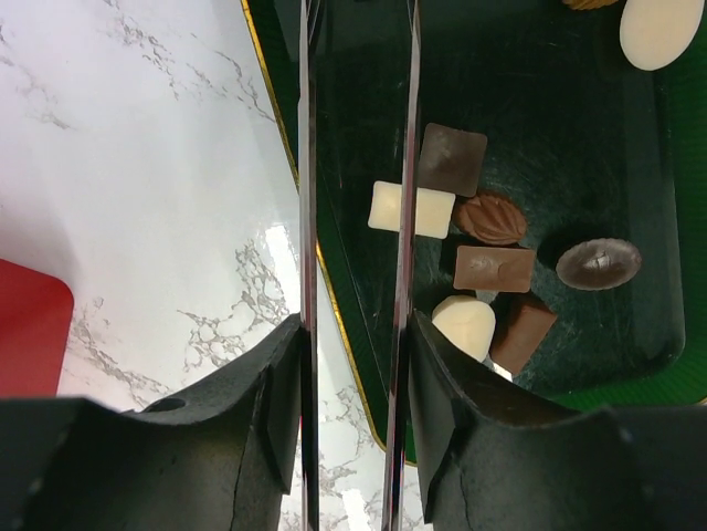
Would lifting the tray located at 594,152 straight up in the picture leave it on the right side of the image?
Yes
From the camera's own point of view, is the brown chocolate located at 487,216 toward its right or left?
Right
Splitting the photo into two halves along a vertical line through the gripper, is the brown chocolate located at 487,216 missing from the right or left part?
Left
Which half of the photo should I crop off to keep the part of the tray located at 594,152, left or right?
Left
